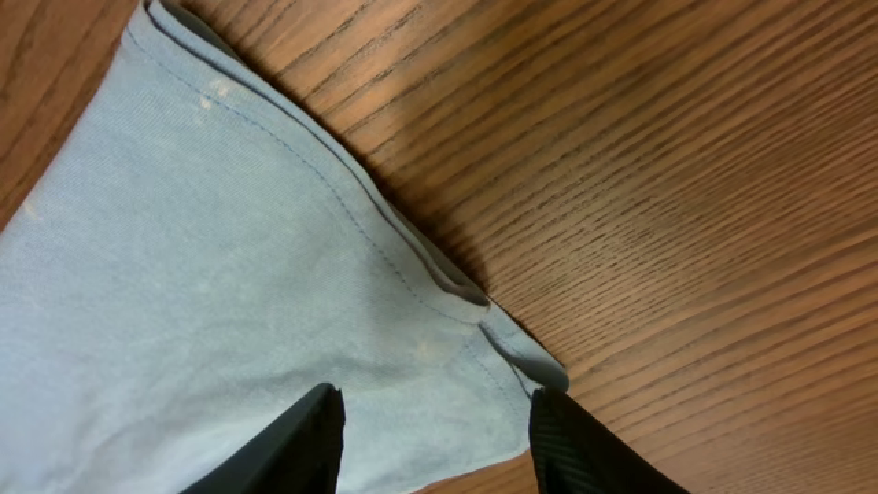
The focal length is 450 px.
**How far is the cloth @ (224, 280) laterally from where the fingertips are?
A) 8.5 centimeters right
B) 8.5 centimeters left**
B) 8.5 centimeters left

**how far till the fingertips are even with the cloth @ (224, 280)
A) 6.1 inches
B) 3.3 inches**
B) 3.3 inches

